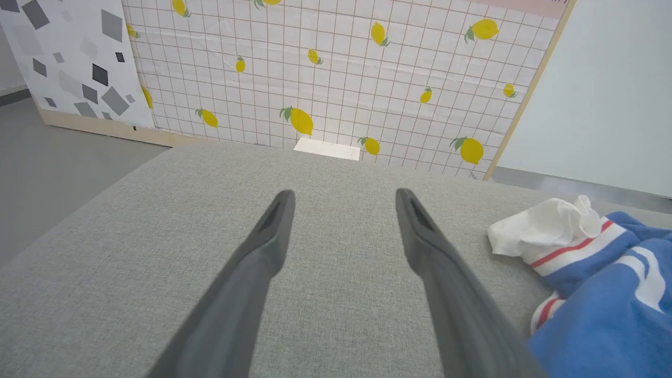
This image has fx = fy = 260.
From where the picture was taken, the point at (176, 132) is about 98.3 centimeters away.
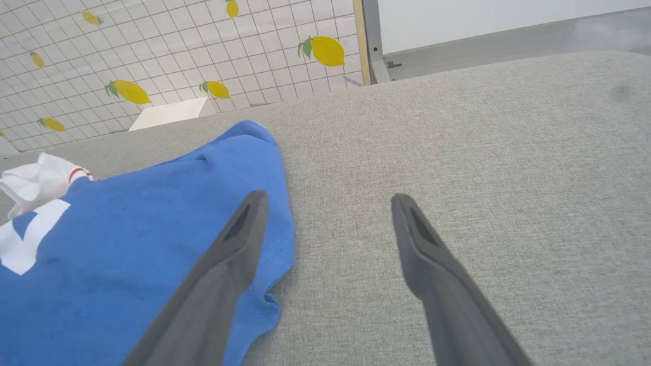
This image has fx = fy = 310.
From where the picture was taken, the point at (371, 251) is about 20.8 centimeters away.
